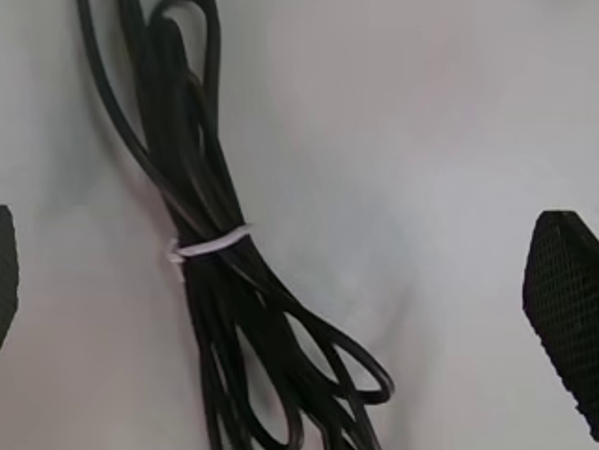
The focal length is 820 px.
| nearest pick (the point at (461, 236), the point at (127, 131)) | the point at (127, 131) |
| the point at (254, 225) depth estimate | 8.1 inches |
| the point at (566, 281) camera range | 5.5 inches |
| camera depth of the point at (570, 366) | 5.5 inches |
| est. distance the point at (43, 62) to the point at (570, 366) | 5.1 inches |
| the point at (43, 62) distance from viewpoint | 7.3 inches |
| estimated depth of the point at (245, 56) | 8.1 inches |
